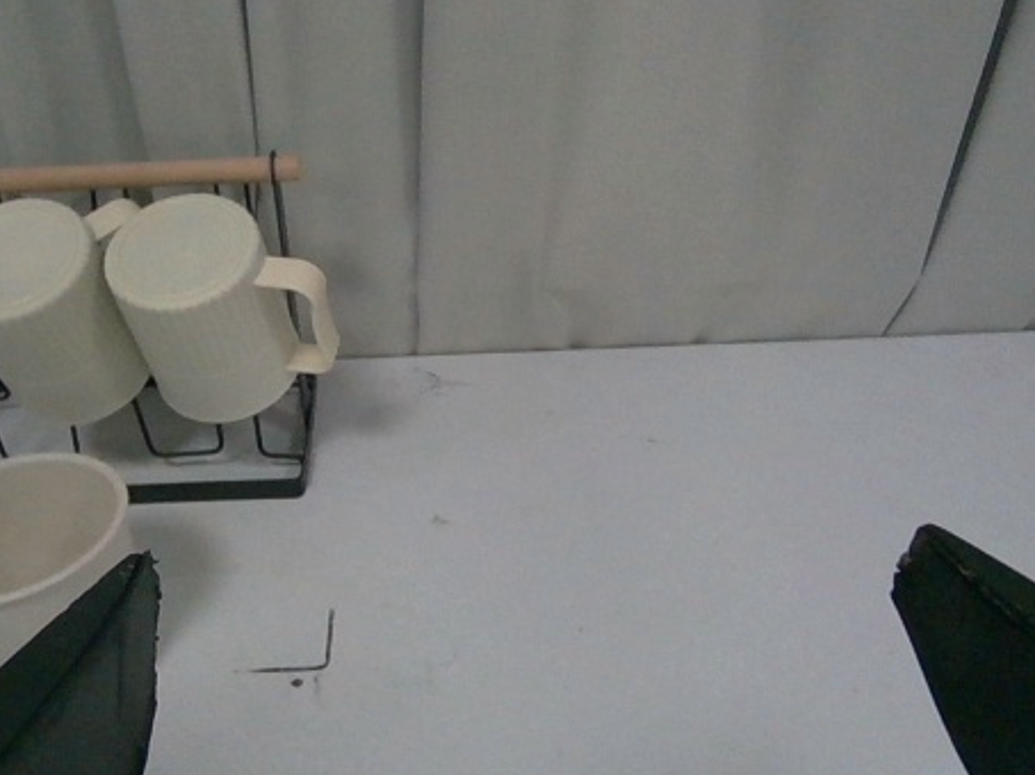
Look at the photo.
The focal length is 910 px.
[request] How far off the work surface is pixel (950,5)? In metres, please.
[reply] 0.241
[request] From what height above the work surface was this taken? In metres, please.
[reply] 0.337
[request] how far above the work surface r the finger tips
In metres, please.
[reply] 0.266
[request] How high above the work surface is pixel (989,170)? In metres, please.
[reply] 0.140
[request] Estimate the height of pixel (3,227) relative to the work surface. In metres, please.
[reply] 0.172
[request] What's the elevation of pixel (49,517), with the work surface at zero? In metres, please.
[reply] 0.058
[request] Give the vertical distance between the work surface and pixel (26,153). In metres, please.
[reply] 0.175
